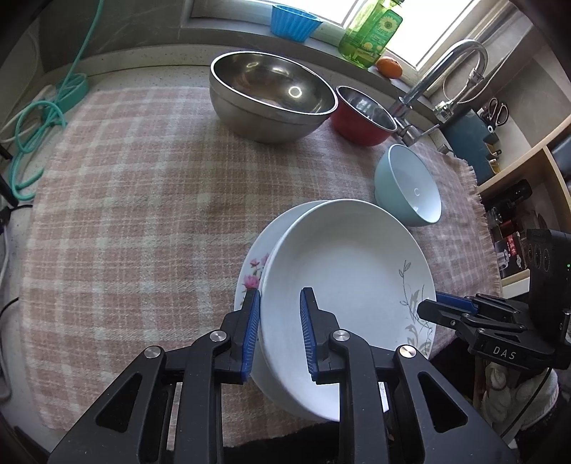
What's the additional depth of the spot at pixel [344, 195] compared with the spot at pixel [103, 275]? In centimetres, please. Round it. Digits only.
11
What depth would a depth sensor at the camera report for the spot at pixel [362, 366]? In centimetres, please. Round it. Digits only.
6
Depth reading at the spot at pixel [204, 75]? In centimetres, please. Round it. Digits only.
31
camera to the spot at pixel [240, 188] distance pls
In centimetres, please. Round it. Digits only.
21
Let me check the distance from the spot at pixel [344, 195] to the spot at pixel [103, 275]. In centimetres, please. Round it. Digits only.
26
